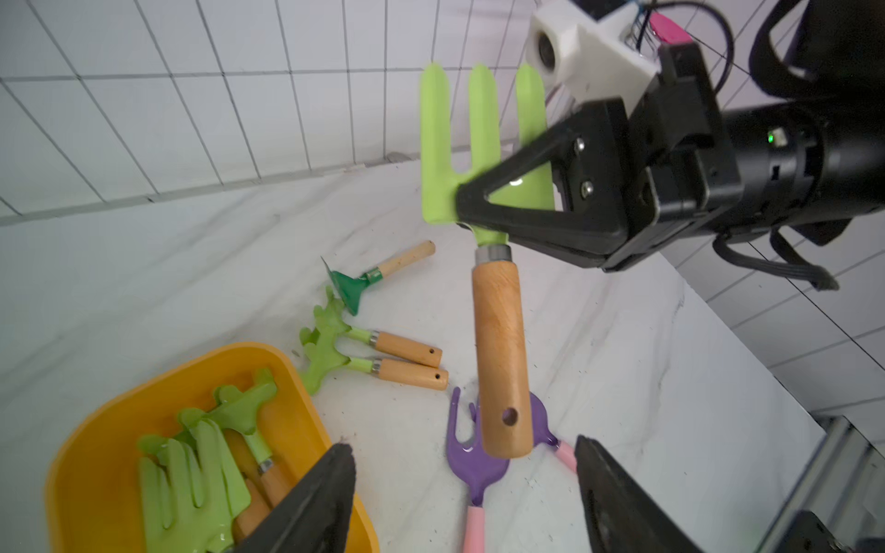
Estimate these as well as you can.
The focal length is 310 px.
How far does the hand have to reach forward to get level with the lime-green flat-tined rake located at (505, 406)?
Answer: 2.5 cm
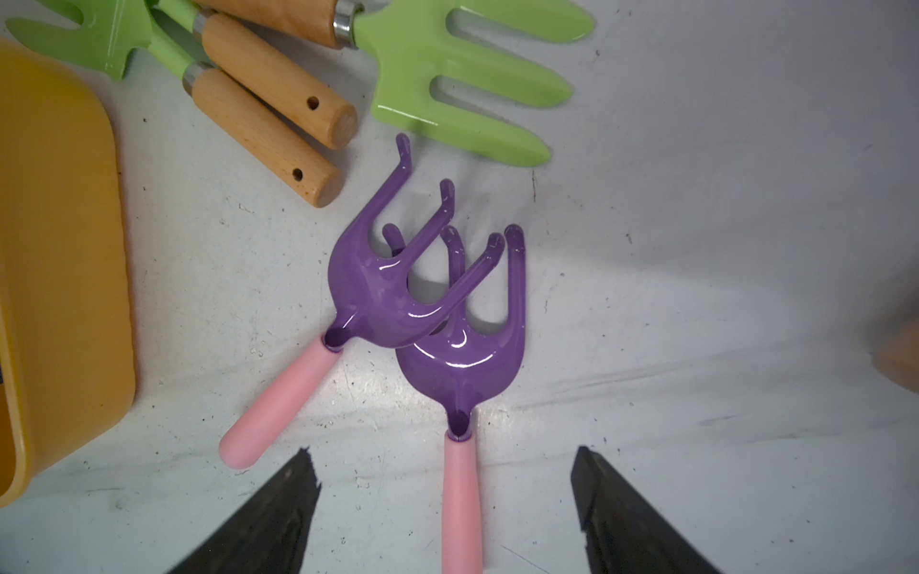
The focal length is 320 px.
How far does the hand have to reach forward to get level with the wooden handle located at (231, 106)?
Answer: 11.5 cm
